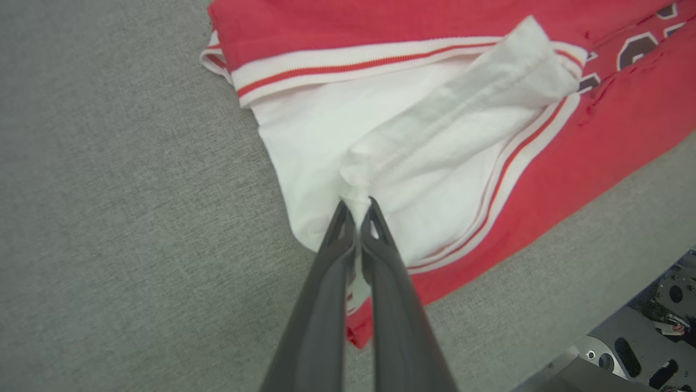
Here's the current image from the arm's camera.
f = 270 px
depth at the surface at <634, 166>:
15 centimetres
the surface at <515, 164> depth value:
14 centimetres
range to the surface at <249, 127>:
14 centimetres
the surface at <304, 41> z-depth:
13 centimetres
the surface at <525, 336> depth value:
15 centimetres
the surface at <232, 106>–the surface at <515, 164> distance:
15 centimetres
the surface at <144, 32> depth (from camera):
14 centimetres
